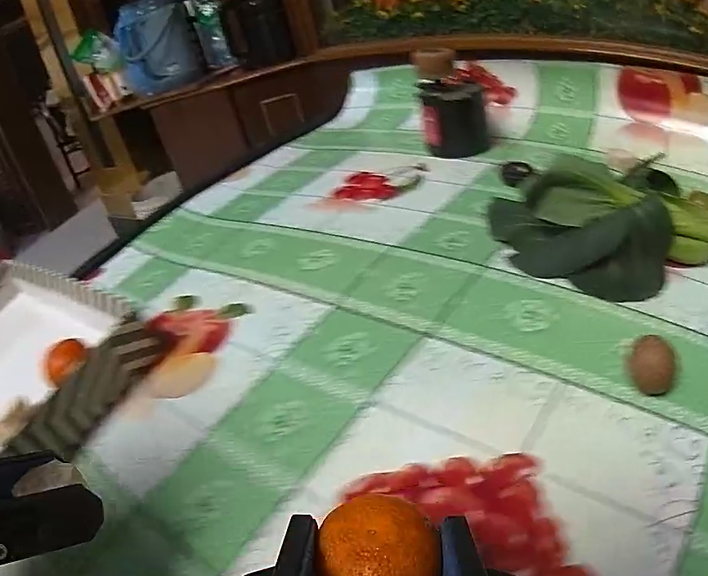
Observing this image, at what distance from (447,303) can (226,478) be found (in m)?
0.14

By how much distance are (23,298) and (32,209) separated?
3623 mm

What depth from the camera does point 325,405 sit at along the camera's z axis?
21.2 centimetres

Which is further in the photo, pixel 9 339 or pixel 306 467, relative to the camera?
pixel 9 339

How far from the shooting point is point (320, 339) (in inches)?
9.86

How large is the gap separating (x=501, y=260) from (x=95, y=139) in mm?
2255

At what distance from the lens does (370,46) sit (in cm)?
122.2

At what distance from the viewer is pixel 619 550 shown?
13.0cm

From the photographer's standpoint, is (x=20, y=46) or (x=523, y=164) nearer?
(x=523, y=164)

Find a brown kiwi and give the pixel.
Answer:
(651, 362)

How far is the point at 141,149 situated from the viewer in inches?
77.61

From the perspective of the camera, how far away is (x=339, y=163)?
455 mm

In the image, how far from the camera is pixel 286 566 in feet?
0.29

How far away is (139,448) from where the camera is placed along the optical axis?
0.711ft

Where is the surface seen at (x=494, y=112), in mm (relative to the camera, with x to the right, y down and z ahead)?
(132, -177, 461)

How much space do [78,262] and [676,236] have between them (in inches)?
113.24

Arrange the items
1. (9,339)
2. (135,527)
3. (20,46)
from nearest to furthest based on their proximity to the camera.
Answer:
(135,527) < (9,339) < (20,46)

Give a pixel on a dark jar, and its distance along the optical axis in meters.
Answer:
(453, 118), 0.391 meters

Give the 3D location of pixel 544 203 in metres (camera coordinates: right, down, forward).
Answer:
(0.105, -0.051, 0.268)
